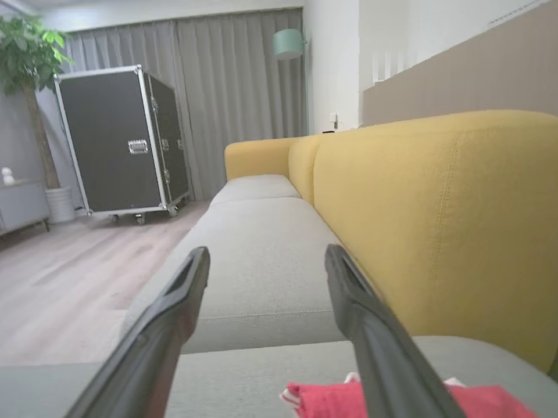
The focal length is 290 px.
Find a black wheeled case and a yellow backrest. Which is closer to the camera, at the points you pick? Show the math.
Black wheeled case: pixel (123, 139), depth ≈ 240.3 cm
Yellow backrest: pixel (449, 220), depth ≈ 46.1 cm
Depths: 46.1 < 240.3
Closer to the camera: yellow backrest
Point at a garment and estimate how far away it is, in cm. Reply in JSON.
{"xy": [325, 399], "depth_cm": 21.5}
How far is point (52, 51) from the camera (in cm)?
261.5
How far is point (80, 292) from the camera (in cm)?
143.3
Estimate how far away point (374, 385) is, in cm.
6.3
